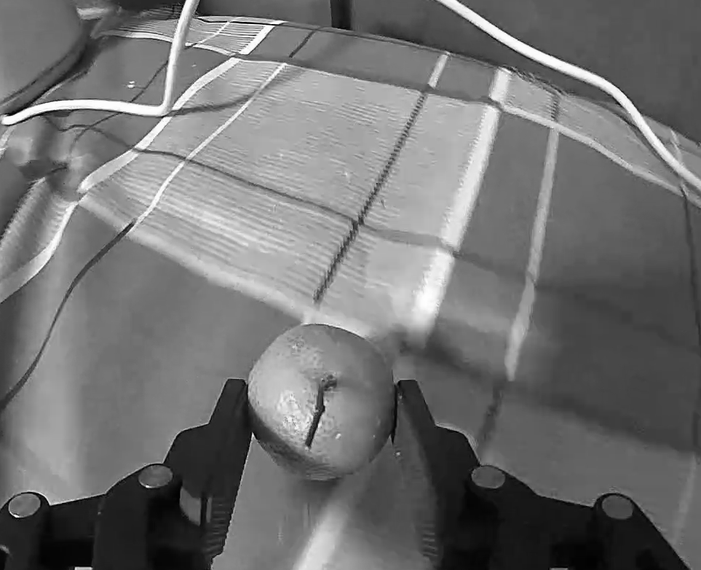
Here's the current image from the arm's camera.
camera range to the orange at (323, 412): 95mm
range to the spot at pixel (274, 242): 185mm
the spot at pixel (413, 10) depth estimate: 277mm
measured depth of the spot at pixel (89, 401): 143mm
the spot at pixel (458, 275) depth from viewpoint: 176mm
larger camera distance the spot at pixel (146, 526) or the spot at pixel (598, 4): the spot at pixel (598, 4)
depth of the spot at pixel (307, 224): 190mm
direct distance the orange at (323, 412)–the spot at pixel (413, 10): 293mm
